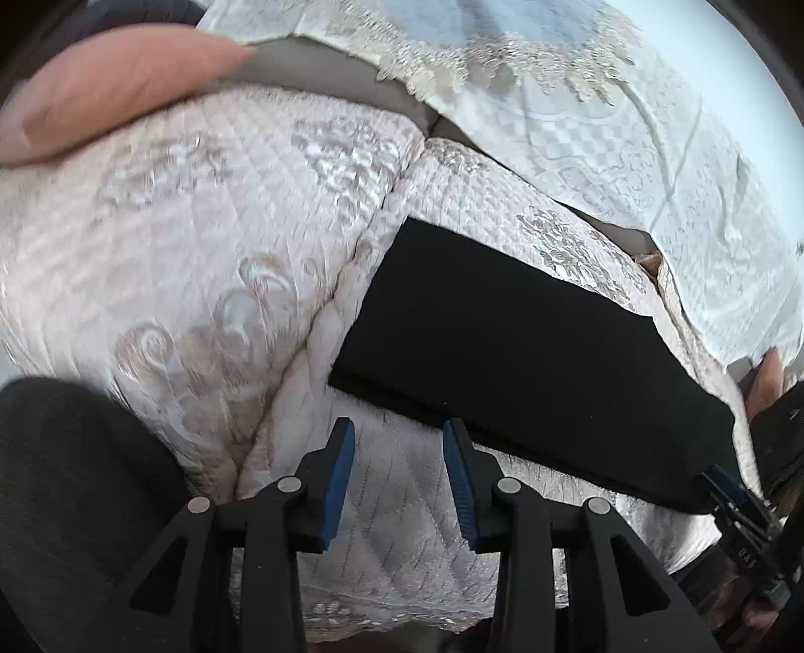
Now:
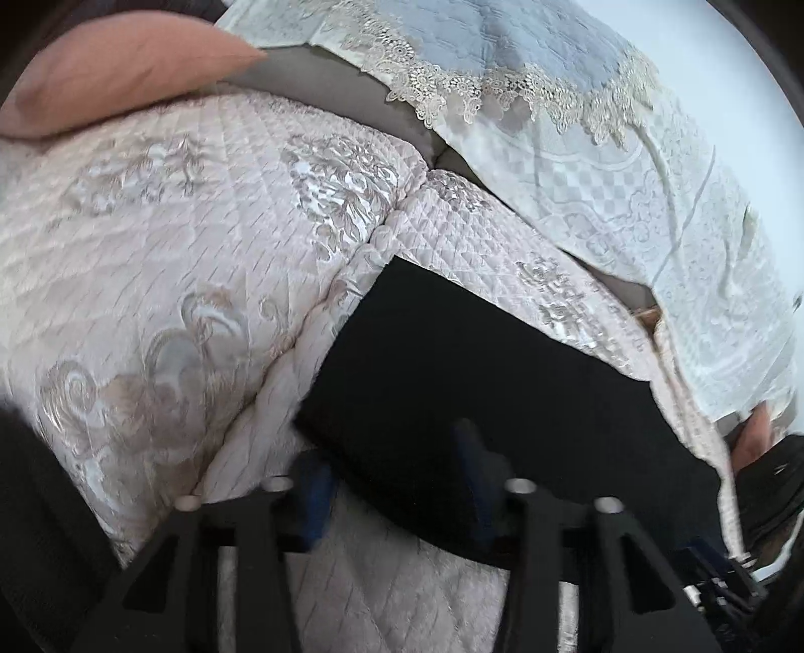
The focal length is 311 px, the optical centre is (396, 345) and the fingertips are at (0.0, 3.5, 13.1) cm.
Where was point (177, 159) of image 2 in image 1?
[198, 154]
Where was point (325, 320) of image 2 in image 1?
[358, 272]
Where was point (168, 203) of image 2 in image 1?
[203, 191]
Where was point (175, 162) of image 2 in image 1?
[198, 157]
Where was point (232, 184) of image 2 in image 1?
[256, 169]
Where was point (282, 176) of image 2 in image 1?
[297, 158]
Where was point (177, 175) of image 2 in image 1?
[204, 168]
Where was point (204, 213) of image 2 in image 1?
[240, 196]
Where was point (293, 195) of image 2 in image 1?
[311, 174]
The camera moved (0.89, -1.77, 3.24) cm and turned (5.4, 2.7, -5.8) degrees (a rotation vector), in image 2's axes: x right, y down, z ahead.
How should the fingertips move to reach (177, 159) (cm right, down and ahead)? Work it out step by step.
Match in image 1: (198, 154)
Lens distortion: too large to triangulate
Depth by eye ≈ 16.7 cm
Right of the camera ≈ -17.6 cm
Down from the camera ≈ -14.9 cm
From the fingertips = (right, down, depth) - fingertips = (-17.6, -14.9, 16.7) - (0.0, 3.5, 13.1) = (-17.6, -18.4, 3.6) cm
Would the fingertips close on that exact spot? no
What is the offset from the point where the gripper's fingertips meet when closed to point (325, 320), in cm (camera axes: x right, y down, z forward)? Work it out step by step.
Match in image 1: (358, 272)
Lens distortion: small
Without the rotation = (358, 272) rotated by (-5.4, -2.7, 5.8) degrees = (350, 298)
Disparity in x = 350 - 325 = 25 px
Pixels from centre = 350 - 396 = -46 px
Depth = (focal length × move right - pixels from centre × move ahead) / disparity = (311 × 0.89 - (-46) × 3.24) / 25 = (276.79 - (-149.04)) / 25 = 425.83 / 25 = 17.0 cm
Right of the camera = (x - centre x) × depth / focal length = (325 - 396) × 17.0 / 311 = -3.9 cm
Down from the camera = (y - centre y) × depth / focal length = (320 - 345) × 17.0 / 311 = -1.4 cm
From the fingertips = (right, down, depth) - fingertips = (-3.9, -1.4, 17.0) - (0.0, 3.5, 13.1) = (-3.9, -4.9, 3.9) cm
Would the fingertips close on that exact spot? no
